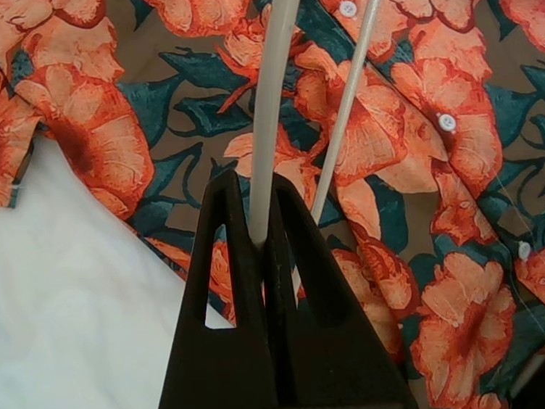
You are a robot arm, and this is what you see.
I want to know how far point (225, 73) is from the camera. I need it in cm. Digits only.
31.3
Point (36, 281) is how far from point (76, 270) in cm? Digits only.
2.5
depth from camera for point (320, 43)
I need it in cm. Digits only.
33.2
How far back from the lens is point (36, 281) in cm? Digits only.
27.9
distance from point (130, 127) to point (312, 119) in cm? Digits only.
12.1
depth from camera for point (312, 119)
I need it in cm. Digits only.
31.8
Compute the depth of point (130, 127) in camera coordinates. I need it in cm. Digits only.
29.9
